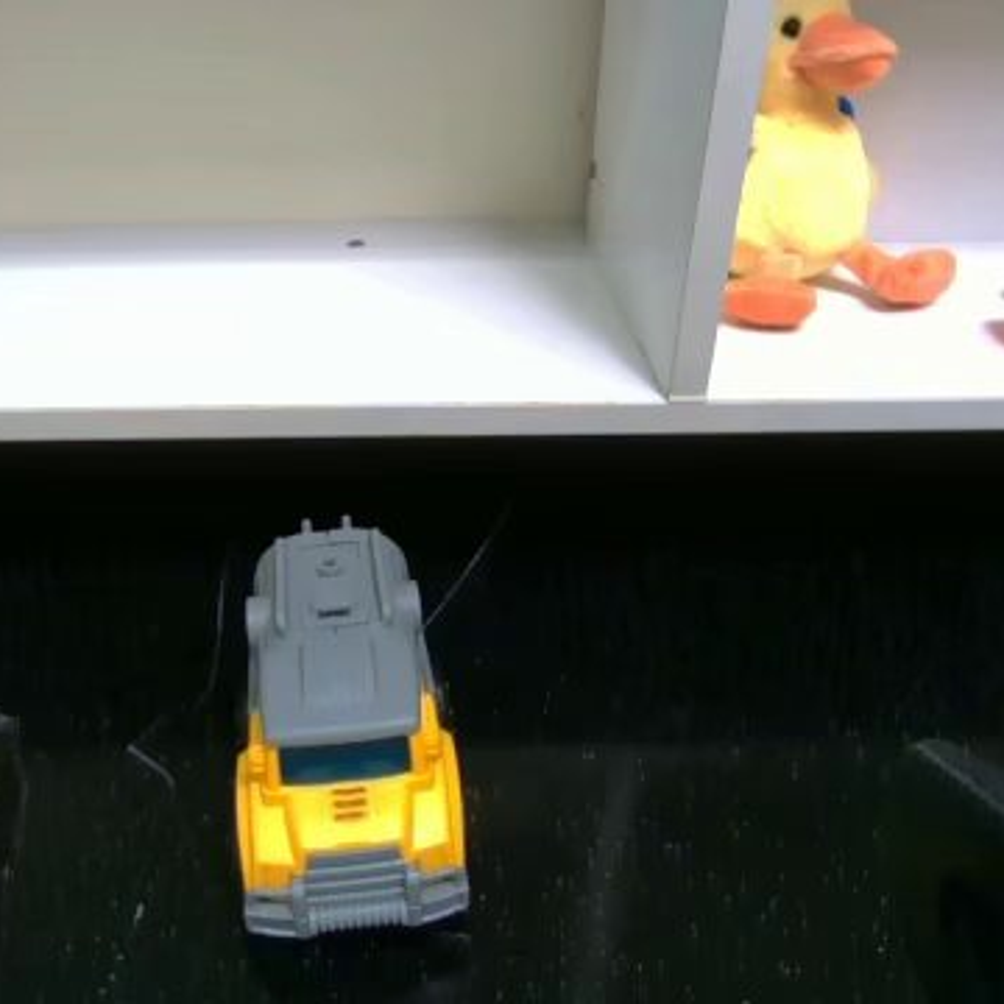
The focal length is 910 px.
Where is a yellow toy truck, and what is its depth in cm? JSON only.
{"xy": [350, 799], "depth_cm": 21.6}
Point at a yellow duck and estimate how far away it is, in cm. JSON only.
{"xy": [807, 179], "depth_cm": 33.8}
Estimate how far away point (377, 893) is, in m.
0.216
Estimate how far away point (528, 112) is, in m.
0.420
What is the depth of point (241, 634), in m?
0.343
